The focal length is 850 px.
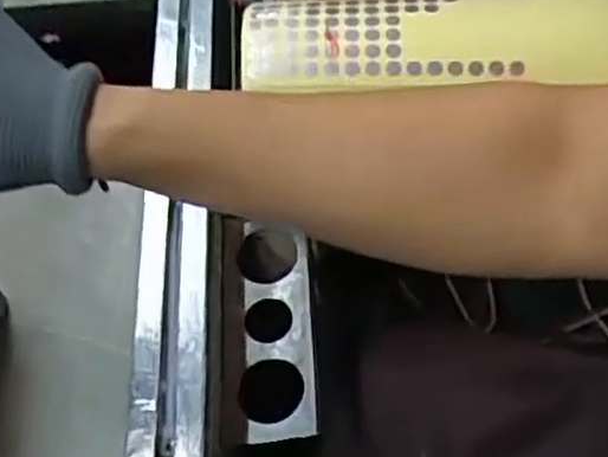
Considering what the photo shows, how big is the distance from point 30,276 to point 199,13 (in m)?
0.23

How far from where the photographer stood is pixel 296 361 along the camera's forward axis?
0.52m

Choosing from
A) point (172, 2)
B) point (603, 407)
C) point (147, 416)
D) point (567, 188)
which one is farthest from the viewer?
point (172, 2)

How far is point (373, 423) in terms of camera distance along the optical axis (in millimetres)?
568

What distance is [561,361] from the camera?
53.7 cm

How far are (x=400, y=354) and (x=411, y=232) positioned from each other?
228 millimetres

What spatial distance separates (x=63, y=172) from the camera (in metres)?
0.34

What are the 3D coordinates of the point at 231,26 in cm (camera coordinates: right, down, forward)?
(-4.9, -13.8, 57.8)

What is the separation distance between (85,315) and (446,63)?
0.858 feet

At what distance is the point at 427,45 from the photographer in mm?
528

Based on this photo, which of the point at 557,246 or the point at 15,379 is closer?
the point at 557,246

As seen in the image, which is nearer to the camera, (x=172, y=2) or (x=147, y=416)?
(x=147, y=416)

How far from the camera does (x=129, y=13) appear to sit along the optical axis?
62.3 cm

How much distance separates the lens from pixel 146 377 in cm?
46.5

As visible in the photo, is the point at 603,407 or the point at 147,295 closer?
the point at 603,407

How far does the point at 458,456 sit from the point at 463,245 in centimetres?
23.5

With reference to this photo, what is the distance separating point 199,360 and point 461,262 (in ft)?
0.54

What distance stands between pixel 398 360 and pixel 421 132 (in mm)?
259

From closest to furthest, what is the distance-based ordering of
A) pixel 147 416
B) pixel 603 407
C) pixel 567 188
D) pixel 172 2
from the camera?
pixel 567 188 → pixel 147 416 → pixel 603 407 → pixel 172 2

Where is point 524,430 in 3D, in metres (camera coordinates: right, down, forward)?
(0.140, 0.128, 0.535)

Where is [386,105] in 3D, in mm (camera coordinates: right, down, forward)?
(34, -51, 351)

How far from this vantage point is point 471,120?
0.35m

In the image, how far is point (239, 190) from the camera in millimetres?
355
